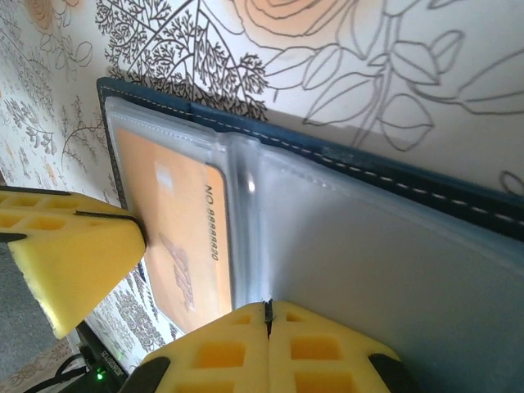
Prompt: Tell me the horizontal and vertical moves to align the end effector with the navy cover at pixel (426, 192). Answer in centimeters. Positive means left and down.
Response: (-2.7, -4.8)

Prompt: Before grasping the orange card at pixel (168, 237), what lateral and vertical alignment move is needed (centimeters)? Use signs: + is left and down.
Response: (3.5, -1.0)

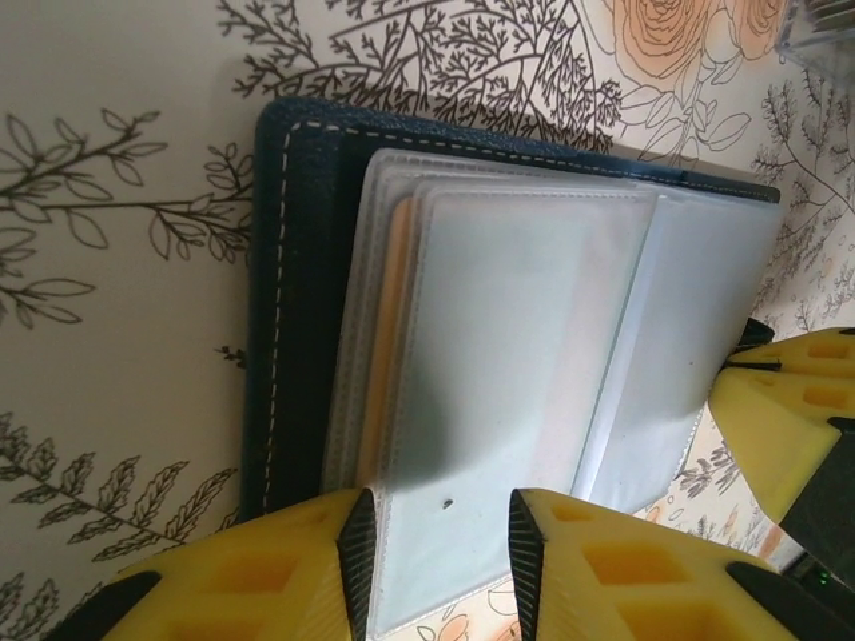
Prompt: Tell me the horizontal and vertical moves to align the end effector with the box at pixel (822, 27). Answer in centimeters. Positive means left and down.
Response: (-10.7, -8.3)

